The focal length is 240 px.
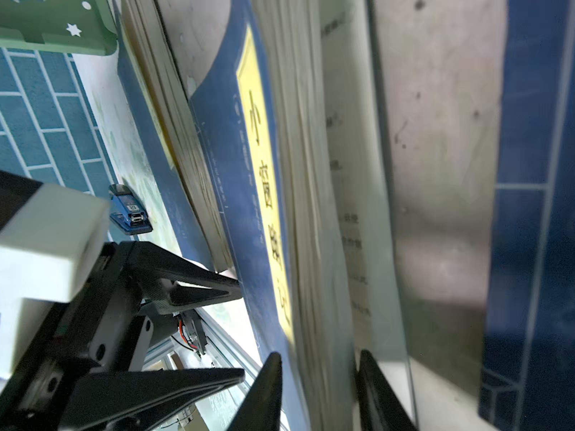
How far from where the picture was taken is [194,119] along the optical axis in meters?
0.18

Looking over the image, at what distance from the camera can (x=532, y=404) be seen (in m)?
0.06

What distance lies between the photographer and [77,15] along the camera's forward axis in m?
0.25

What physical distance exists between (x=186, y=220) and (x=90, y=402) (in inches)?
5.03

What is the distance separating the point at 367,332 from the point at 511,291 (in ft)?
0.19

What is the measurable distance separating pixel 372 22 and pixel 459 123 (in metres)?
0.04

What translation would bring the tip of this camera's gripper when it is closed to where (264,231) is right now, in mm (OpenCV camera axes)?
(-19, -48, 10)

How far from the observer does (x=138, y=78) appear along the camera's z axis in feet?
0.65

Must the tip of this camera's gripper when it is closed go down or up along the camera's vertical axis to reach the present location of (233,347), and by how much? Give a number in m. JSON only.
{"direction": "down", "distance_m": 0.085}

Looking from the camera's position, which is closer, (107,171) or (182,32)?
(182,32)

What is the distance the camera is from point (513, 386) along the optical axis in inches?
2.46

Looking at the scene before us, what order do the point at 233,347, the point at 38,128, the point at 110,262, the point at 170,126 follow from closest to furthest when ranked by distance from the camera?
the point at 110,262, the point at 170,126, the point at 233,347, the point at 38,128

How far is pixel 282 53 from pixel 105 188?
68.9 centimetres

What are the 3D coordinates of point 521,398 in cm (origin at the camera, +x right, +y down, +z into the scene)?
(6.8, 5.0, 6.1)

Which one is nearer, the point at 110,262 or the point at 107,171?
the point at 110,262

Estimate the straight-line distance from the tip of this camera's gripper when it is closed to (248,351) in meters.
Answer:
0.17

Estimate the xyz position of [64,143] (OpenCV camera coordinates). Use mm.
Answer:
(-459, -140, 571)

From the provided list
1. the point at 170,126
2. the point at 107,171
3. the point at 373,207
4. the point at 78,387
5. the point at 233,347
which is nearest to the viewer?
the point at 373,207

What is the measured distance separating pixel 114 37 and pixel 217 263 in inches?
9.25

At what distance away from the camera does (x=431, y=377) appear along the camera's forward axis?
0.09 metres

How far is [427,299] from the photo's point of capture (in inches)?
3.09

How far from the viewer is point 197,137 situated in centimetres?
18.1

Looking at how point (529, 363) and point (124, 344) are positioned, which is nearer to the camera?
point (529, 363)

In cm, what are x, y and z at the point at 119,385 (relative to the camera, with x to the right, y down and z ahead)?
(-7.3, 7.0, 11.3)

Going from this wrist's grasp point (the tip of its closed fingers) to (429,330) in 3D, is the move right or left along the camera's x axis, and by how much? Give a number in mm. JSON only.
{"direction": "right", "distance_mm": 41}

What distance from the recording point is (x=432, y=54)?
0.196 feet

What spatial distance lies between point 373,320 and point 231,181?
0.330 feet
